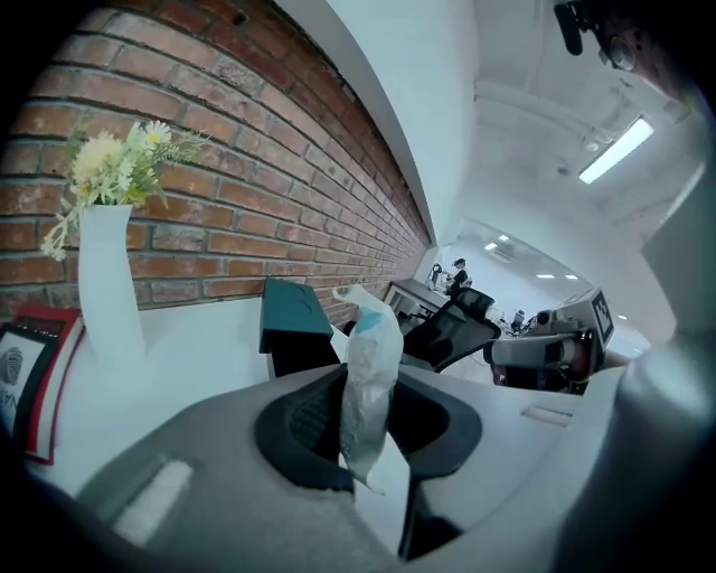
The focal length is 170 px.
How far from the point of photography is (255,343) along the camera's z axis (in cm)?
32.3

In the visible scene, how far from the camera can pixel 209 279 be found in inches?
13.09

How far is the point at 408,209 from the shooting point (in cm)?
118.5

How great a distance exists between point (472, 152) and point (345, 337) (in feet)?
9.691

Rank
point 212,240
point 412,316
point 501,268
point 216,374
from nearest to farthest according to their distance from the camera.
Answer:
point 216,374 → point 212,240 → point 412,316 → point 501,268

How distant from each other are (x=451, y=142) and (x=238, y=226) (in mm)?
1363

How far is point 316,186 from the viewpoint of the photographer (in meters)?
0.469

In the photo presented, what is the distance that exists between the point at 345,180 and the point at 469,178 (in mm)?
2929

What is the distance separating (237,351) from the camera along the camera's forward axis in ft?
0.913

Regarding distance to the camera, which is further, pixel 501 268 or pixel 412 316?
pixel 501 268

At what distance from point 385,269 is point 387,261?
75 mm

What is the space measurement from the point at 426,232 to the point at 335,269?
172.4 centimetres

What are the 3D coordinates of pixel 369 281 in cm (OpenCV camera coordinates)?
(7.4, -2.1, 120.4)

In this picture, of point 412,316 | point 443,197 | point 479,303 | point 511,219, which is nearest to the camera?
point 479,303

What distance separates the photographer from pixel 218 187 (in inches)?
10.30

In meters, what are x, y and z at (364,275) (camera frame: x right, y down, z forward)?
(0.030, -0.055, 1.081)

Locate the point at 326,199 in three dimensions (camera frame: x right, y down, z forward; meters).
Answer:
(-0.112, -0.286, 0.530)

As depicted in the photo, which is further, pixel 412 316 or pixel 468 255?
pixel 468 255

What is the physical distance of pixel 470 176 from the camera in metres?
2.262

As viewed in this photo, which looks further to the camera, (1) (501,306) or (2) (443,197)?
(1) (501,306)

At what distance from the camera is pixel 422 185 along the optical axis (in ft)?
2.627

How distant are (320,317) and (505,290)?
16.941ft

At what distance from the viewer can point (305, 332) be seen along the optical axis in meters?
0.330
